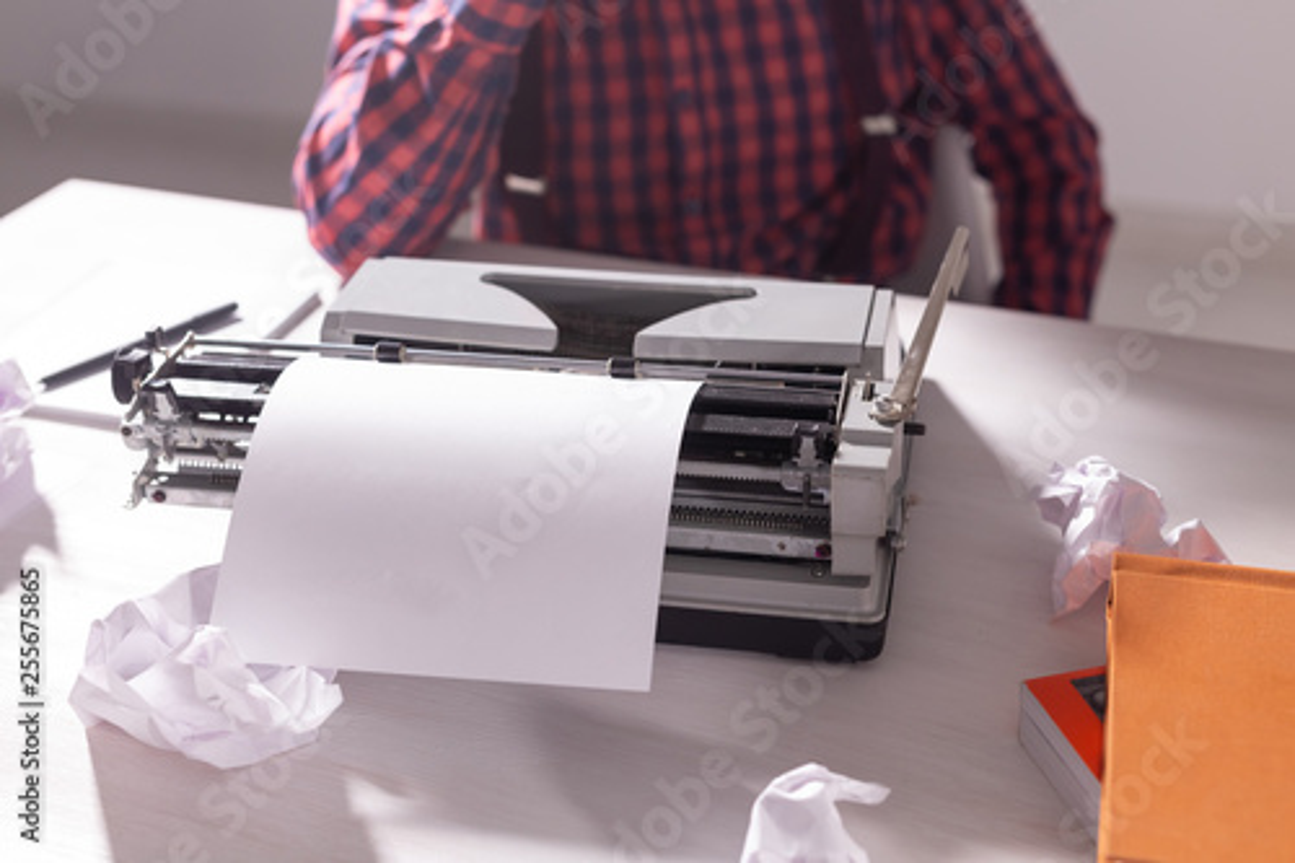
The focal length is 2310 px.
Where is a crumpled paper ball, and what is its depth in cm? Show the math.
Location: (195, 682)
Edges: (89, 644), (322, 724)
Apparent size = √((322 - 89)² + (724 - 644)²) = 246 px
True size ≈ 10.9 cm
Depth = focal length × true size / apparent size = 2310 × 10.9 / 246 = 102.4 cm
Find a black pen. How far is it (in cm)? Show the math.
Location: (138, 343)
Edges: (37, 384), (236, 307)
Apparent size = √((236 - 37)² + (384 - 307)²) = 213 px
True size ≈ 12.5 cm
Depth = focal length × true size / apparent size = 2310 × 12.5 / 213 = 135.6 cm
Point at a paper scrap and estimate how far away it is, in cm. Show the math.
Location: (457, 524)
Edges: (229, 535), (664, 514)
Apparent size = √((664 - 229)² + (535 - 514)²) = 436 px
True size ≈ 19.5 cm
Depth = focal length × true size / apparent size = 2310 × 19.5 / 436 = 103.3 cm
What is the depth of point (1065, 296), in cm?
169.5
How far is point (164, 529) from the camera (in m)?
1.157
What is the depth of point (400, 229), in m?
1.445
